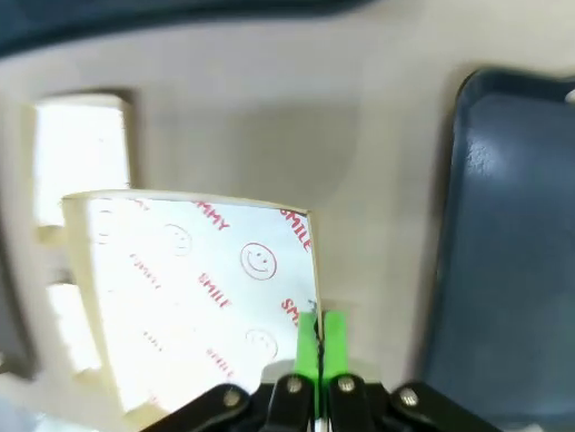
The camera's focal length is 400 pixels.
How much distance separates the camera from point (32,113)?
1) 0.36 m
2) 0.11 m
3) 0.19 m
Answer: 1)
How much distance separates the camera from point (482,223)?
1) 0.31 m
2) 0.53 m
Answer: 1)
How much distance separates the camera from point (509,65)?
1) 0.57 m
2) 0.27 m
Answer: 2)
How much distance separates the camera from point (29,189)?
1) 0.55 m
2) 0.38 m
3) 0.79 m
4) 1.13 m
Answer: 2)
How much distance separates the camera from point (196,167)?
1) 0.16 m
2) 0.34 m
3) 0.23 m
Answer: 2)
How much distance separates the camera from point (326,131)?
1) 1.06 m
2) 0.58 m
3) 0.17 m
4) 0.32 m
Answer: 4)
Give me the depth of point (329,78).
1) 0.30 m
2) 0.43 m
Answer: 1)
